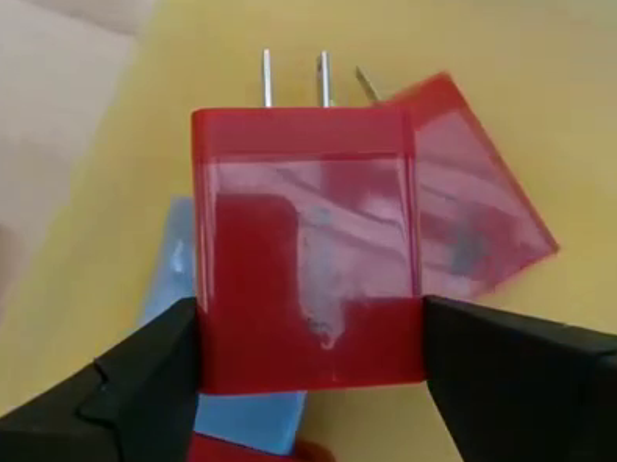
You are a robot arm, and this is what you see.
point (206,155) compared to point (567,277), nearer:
point (206,155)
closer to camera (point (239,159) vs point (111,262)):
point (239,159)
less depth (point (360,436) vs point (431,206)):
point (431,206)
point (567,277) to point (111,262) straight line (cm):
14
